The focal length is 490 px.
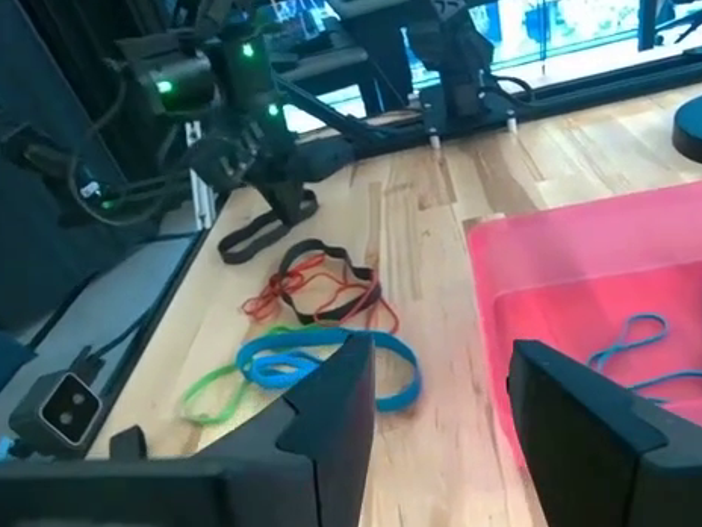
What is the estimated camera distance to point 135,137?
2675mm

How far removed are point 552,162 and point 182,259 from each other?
1.494 feet

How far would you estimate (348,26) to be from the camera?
39.68 inches

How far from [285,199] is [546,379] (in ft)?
1.595

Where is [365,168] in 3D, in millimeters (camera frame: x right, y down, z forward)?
(22, -131, 687)

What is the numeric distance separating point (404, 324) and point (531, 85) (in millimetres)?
508

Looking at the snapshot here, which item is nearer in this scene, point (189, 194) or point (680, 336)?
point (680, 336)

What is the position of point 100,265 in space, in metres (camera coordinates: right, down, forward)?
(-1.277, 0.012, 2.651)

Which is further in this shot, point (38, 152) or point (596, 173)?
point (38, 152)

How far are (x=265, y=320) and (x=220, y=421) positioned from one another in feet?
0.365

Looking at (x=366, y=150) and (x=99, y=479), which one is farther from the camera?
(x=366, y=150)

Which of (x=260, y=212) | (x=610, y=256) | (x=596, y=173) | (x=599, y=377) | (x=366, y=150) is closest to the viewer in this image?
(x=599, y=377)

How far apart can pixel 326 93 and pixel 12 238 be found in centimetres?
191.7

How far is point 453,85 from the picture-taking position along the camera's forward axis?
657 millimetres

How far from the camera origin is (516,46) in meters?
3.321

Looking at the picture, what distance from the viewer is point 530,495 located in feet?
0.851

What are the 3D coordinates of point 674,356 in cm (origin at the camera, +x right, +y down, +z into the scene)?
(21.1, 6.1, 29.9)

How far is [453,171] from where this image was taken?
23.79 inches

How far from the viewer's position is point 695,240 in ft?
1.159

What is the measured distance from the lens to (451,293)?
41.8 centimetres

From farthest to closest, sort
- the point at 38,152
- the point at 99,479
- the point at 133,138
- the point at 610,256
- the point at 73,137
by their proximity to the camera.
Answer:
1. the point at 133,138
2. the point at 73,137
3. the point at 38,152
4. the point at 610,256
5. the point at 99,479

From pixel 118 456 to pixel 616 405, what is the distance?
0.364m

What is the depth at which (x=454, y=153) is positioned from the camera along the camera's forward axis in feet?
2.129
